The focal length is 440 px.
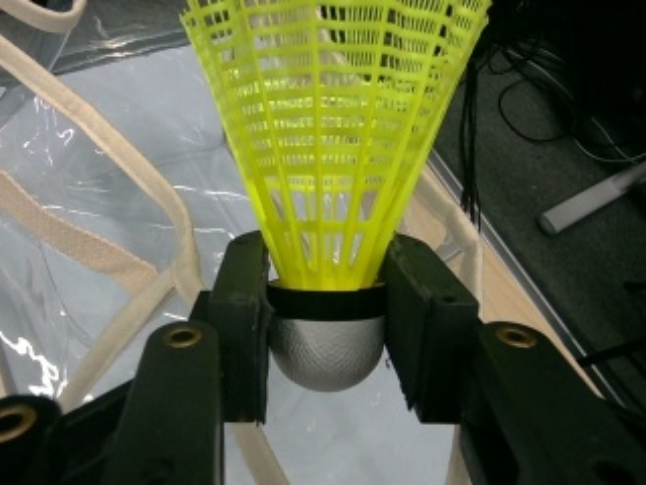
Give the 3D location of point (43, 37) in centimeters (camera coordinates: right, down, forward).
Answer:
(-12.6, -9.3, 18.7)

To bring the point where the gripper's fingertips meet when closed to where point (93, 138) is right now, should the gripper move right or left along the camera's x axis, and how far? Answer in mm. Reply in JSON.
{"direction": "left", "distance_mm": 90}

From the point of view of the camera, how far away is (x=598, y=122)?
159.3 centimetres

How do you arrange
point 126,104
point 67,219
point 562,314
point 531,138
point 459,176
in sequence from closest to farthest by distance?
point 67,219
point 126,104
point 562,314
point 459,176
point 531,138

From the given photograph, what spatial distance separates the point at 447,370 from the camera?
7.4 centimetres

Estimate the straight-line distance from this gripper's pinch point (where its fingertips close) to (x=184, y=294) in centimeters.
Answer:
5.5

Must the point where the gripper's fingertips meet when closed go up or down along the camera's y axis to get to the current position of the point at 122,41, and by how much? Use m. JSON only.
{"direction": "up", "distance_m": 0.197}

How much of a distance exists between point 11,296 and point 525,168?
1443 millimetres

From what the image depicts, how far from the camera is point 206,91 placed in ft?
1.331

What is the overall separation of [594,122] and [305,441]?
1.689 m

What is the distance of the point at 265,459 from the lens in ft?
0.390

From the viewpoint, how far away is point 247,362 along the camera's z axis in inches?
2.80

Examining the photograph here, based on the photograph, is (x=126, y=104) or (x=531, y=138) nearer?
(x=126, y=104)

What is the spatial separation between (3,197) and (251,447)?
147 millimetres

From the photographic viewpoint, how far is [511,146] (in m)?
1.450

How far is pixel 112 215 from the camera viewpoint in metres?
0.332

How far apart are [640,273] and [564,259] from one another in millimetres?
255

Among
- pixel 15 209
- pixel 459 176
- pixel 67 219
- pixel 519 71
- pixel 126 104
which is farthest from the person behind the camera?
pixel 519 71

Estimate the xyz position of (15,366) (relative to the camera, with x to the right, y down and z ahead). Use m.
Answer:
(-0.201, 0.081, 0.269)

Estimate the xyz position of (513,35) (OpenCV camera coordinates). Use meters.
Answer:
(0.695, -0.760, 1.659)

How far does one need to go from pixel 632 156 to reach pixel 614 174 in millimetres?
134

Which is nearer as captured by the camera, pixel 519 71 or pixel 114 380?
pixel 114 380

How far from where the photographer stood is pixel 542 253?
129.7cm

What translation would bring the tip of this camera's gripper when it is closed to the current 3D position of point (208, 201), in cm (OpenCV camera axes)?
(-9.6, -4.1, 24.9)

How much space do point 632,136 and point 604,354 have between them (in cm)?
96.1

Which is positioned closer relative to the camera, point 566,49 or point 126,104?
point 126,104

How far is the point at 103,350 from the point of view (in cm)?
16.5
